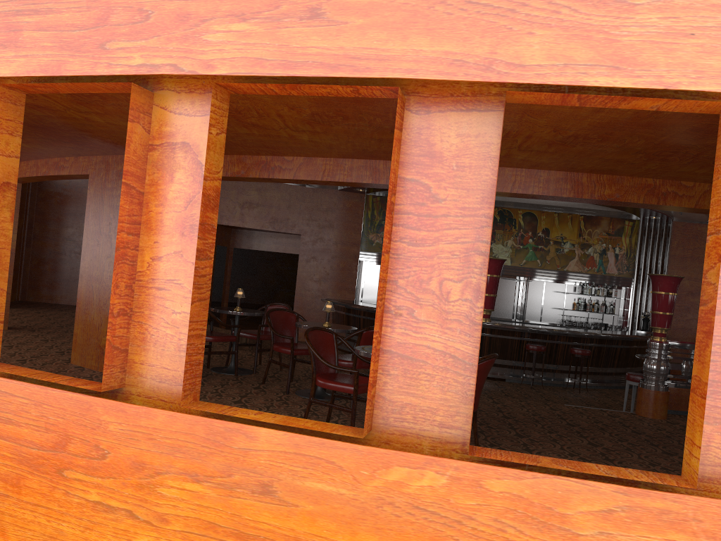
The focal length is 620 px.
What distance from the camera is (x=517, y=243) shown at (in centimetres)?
1436

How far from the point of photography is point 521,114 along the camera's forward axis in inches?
136

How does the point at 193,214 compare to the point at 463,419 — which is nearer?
the point at 463,419

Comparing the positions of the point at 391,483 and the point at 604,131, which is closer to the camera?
the point at 391,483

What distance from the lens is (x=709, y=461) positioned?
2461 millimetres

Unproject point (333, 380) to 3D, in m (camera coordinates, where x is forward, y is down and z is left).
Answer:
(4.82, 0.78, 0.21)

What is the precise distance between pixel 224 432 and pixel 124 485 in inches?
22.0

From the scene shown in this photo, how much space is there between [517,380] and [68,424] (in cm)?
954

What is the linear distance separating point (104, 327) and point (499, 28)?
5355 mm

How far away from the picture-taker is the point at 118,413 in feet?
9.14

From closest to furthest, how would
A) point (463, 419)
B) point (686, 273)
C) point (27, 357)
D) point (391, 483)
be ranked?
1. point (391, 483)
2. point (463, 419)
3. point (27, 357)
4. point (686, 273)

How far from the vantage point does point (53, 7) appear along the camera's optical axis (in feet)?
9.78

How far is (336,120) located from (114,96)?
56.2 inches

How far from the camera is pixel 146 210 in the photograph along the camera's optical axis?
303 centimetres

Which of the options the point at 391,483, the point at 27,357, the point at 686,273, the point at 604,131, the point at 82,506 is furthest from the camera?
the point at 686,273

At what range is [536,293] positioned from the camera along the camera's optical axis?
14.5m

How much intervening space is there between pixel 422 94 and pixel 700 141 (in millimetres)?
1960

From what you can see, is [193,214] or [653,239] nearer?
[193,214]

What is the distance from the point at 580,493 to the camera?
233 centimetres

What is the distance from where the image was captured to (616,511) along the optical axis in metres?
2.30

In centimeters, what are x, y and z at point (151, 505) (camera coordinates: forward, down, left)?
(273, 99, 91)

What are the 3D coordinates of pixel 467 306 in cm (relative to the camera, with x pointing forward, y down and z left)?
(262, 11, -45)

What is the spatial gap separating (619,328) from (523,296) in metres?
2.19
